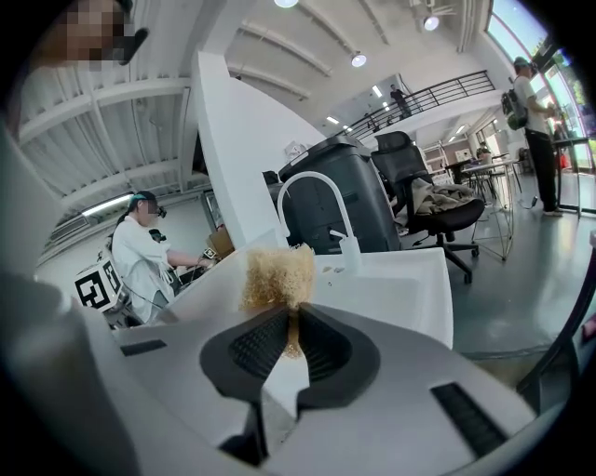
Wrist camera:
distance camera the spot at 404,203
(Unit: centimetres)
91.6 centimetres
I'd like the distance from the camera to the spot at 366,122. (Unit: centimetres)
441.4 centimetres
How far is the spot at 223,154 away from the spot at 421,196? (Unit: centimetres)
128.2 centimetres
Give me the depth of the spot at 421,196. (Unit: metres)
0.782 metres
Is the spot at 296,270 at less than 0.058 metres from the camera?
no
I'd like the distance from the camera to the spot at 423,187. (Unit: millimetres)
827 millimetres
